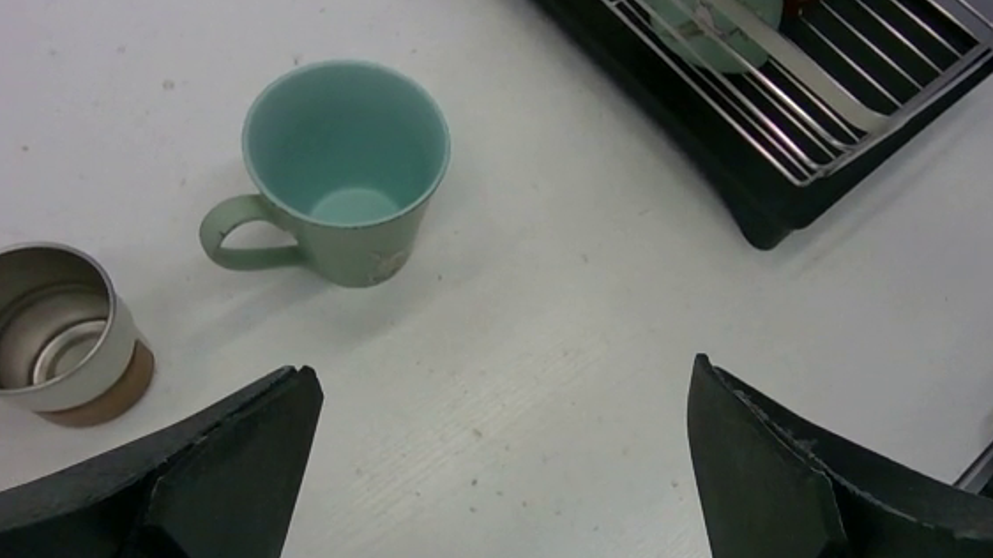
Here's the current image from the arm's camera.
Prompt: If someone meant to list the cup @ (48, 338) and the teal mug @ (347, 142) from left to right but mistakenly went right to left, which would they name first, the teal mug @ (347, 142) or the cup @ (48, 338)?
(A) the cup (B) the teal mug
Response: (B)

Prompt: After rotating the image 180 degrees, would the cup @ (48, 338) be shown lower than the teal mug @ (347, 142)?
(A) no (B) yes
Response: (A)

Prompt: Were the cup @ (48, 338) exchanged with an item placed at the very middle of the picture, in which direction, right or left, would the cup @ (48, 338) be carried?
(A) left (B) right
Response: (B)

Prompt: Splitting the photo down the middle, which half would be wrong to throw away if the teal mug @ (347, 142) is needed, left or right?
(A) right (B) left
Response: (B)

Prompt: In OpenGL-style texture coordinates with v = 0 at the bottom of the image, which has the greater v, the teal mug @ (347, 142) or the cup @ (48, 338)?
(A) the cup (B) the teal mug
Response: (B)

